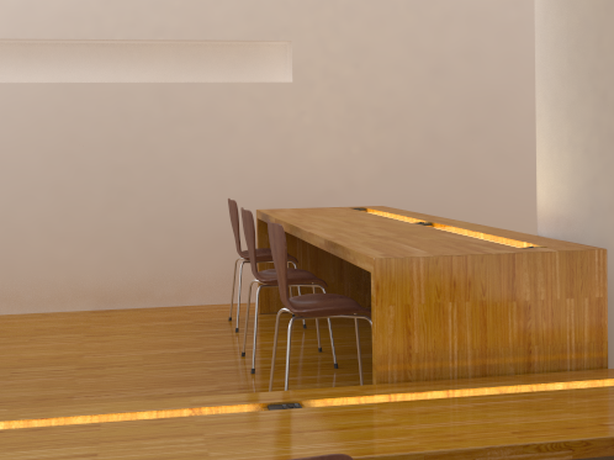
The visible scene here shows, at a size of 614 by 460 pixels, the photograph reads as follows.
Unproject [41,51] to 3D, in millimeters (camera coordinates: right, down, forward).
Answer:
(-1632, -1104, 6855)

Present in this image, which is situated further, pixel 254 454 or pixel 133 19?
pixel 133 19

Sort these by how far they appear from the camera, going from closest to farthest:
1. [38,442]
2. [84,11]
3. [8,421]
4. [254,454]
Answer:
[254,454] < [38,442] < [8,421] < [84,11]

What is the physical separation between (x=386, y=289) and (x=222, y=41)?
3886 mm

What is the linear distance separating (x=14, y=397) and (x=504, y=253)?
2102 millimetres

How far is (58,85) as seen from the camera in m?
6.67

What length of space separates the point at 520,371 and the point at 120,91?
4001 mm

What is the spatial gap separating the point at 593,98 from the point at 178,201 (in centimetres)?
351

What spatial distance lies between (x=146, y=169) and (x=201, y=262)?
0.66 metres

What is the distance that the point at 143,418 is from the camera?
3.05m

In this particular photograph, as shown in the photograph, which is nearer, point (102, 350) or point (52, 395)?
point (52, 395)

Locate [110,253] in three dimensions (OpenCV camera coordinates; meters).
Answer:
(-1.19, 0.14, 6.79)

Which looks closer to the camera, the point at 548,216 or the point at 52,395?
the point at 548,216

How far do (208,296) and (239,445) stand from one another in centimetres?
426

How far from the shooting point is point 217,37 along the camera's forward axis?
6.80 metres

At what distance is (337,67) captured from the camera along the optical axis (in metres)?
6.93

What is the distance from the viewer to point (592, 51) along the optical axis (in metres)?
3.83

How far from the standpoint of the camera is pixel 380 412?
9.66ft

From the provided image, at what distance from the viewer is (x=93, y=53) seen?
6905 mm

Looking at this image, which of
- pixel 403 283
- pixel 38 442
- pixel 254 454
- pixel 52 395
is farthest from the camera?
pixel 52 395

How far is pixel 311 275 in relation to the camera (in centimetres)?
503

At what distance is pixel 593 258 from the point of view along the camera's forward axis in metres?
3.41

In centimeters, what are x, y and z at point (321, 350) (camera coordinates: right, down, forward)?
(7, 56, 514)
